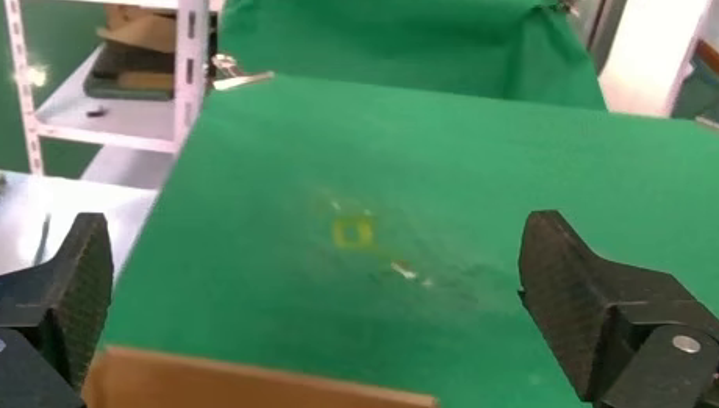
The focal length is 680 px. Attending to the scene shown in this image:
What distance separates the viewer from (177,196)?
0.553m

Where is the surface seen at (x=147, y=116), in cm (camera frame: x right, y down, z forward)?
(-51.0, -21.1, 158.1)

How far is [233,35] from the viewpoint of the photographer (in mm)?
1208

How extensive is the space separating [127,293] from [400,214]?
0.782ft

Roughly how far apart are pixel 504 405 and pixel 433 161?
0.948 ft

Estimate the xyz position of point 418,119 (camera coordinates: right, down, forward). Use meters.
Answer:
(0.059, -0.090, 0.737)

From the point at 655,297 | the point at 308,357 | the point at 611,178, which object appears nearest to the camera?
the point at 655,297

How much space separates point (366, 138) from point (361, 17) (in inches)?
24.58

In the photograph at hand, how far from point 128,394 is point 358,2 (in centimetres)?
100.6

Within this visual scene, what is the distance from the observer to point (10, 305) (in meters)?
0.116

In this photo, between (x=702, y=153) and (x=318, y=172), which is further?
(x=702, y=153)

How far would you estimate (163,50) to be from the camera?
1.826 metres

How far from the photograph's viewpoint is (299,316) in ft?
1.519

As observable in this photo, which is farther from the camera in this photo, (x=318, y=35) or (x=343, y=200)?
(x=318, y=35)

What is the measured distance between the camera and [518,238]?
0.581m

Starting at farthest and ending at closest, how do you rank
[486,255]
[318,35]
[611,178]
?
[318,35] → [611,178] → [486,255]

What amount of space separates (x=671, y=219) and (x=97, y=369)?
0.511 meters

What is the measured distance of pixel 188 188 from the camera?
0.564 m

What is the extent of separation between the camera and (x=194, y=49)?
26.96 inches

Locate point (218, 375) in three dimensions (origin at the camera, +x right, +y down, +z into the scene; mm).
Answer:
(-73, 88, 343)

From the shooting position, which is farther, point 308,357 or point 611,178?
point 611,178

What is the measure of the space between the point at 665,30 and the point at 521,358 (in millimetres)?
1547

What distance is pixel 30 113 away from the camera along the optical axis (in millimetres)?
1466
